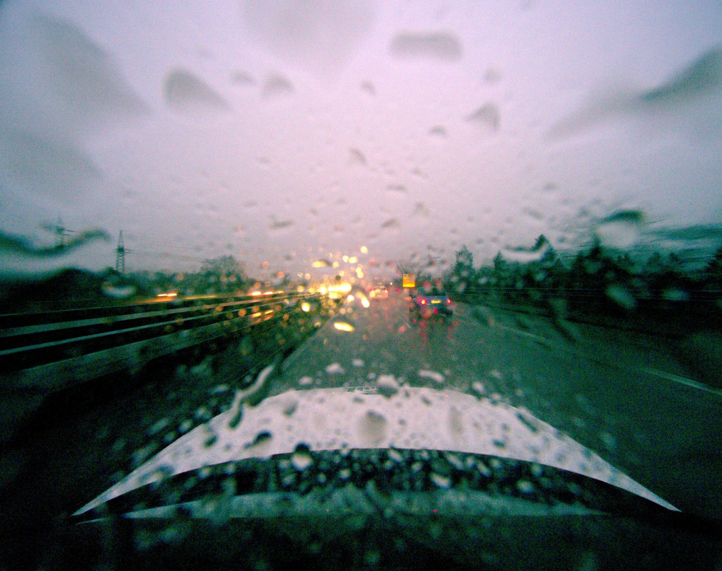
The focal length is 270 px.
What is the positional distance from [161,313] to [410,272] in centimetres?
6711

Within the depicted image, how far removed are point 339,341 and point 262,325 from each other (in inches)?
80.1

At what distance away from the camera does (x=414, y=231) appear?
228 ft

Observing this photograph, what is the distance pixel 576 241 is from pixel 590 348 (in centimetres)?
1584

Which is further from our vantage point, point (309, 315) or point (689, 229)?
point (689, 229)

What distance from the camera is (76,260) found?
100ft

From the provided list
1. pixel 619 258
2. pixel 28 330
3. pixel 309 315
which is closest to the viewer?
pixel 28 330

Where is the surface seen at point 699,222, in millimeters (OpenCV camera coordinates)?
(18595, -3361, 15074)

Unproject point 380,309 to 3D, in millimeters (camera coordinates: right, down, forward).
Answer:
(1363, 2396, 26177)

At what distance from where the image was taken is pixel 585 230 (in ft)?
63.6

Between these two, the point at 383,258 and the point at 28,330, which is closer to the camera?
the point at 28,330

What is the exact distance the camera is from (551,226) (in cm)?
2051

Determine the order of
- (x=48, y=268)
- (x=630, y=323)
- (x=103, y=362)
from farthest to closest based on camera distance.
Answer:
(x=48, y=268) → (x=630, y=323) → (x=103, y=362)

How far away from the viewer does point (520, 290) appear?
19.1m

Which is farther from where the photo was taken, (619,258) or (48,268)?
(48,268)

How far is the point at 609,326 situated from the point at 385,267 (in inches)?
2437

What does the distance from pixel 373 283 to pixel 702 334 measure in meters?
20.9

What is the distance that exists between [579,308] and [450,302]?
5.40 meters

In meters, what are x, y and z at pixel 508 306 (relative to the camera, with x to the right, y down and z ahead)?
(8.87, 1.42, 16.87)

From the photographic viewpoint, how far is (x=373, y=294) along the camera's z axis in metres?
26.2

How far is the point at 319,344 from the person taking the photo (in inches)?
280

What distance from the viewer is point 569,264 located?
60.7ft

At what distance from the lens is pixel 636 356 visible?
218 inches
